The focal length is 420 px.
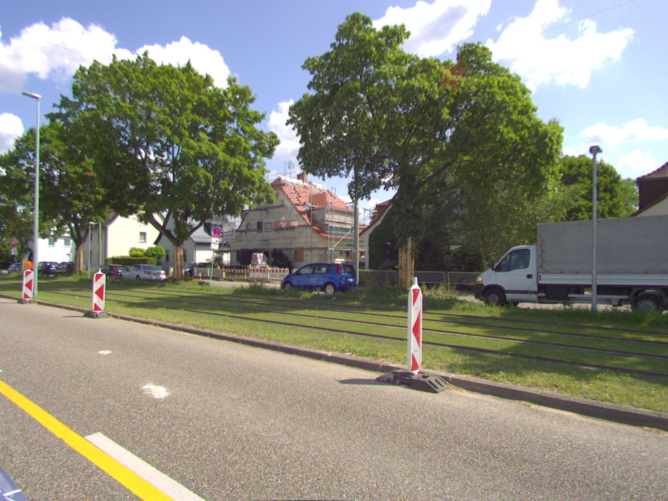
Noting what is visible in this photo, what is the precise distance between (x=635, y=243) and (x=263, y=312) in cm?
1084

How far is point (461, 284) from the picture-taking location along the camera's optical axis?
2340 centimetres

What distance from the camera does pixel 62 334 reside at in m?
8.10

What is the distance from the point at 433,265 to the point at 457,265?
2088mm

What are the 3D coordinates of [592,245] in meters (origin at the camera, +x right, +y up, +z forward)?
(7.63, 0.14, 12.85)

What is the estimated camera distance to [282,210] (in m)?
40.2

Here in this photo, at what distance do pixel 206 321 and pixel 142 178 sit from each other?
17087mm

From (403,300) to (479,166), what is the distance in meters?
5.19

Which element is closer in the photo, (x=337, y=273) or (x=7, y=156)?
(x=337, y=273)

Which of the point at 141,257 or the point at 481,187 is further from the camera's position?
the point at 141,257

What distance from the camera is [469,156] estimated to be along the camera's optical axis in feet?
52.5

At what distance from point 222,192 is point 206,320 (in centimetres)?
1851

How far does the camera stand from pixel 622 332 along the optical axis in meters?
9.62

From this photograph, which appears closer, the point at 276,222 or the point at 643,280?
the point at 643,280

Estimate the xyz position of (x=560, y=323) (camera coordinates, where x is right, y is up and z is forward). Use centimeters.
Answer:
(557, -175, 1066)

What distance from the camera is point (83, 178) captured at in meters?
35.0

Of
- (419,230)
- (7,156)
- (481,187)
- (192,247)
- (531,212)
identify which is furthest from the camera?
(192,247)

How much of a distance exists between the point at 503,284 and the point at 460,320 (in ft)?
13.1

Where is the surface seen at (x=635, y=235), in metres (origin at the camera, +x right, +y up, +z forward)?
(8.45, 0.41, 12.27)

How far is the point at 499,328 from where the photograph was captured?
9925mm

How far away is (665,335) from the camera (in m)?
9.31

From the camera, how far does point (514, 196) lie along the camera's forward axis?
24.5 metres

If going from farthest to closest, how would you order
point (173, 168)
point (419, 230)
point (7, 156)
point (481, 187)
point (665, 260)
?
point (7, 156), point (173, 168), point (419, 230), point (481, 187), point (665, 260)
